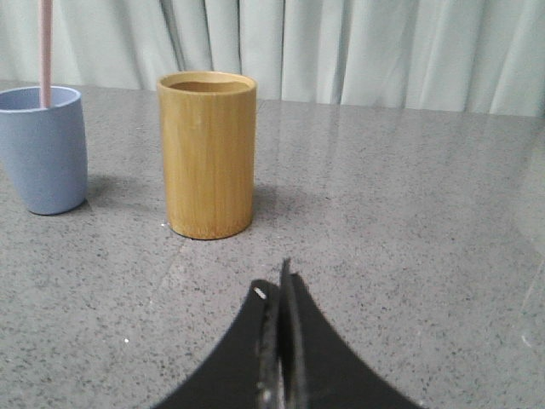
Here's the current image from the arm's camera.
1. Measured side to side, is the bamboo cylinder larger than 0.13 m? (Y/N)
N
2. How long is the bamboo cylinder at its longest point? (Unit: metres)
0.148
